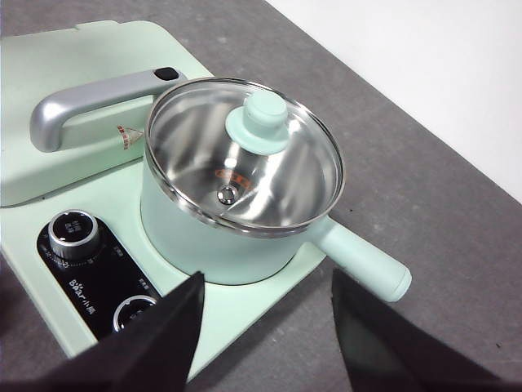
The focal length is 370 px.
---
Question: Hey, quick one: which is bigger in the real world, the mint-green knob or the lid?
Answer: the lid

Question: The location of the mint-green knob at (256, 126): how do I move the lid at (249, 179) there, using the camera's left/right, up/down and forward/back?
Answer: 0.8 cm to the right, 3.5 cm up and 5.9 cm back

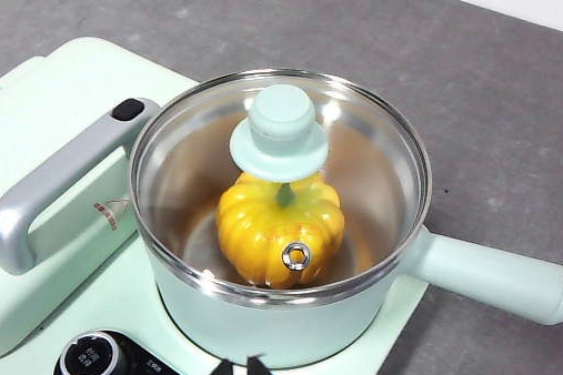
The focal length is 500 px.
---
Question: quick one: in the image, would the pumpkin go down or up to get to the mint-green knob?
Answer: up

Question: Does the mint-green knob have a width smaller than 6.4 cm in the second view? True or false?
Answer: true

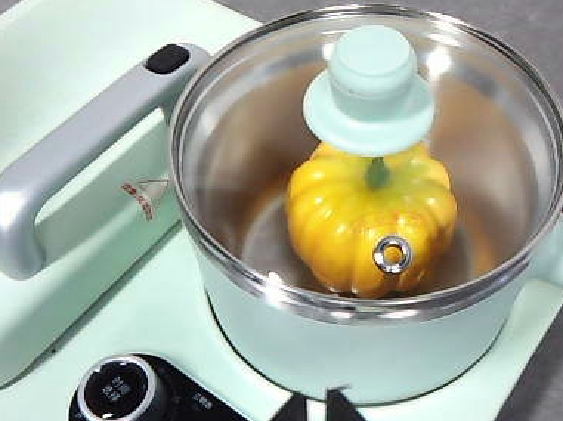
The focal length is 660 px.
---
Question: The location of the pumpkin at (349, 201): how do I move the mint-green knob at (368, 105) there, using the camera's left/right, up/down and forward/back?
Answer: 0.3 cm to the left, 2.9 cm down and 6.1 cm forward

